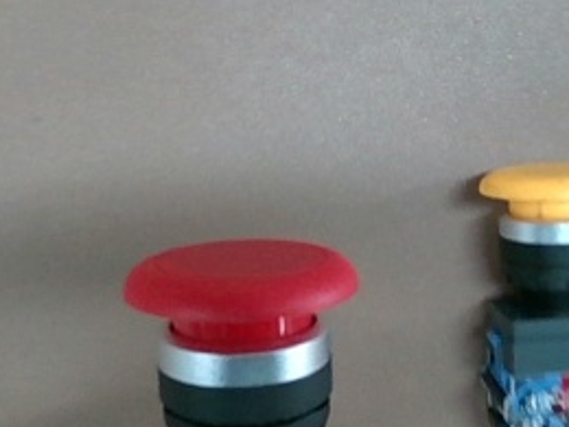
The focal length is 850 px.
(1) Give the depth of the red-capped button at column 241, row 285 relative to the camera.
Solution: ~13.2 centimeters
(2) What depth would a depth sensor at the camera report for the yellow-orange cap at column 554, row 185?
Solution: ~21.5 centimeters
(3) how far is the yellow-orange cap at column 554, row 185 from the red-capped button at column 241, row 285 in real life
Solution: ~11.4 centimeters
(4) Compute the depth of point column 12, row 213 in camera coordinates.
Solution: ~24.4 centimeters
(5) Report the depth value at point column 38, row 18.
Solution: ~23.8 centimeters
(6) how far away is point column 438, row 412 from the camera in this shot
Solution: ~25.0 centimeters
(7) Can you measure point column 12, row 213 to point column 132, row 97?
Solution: ~4.8 centimeters
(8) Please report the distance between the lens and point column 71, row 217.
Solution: ~24.4 centimeters
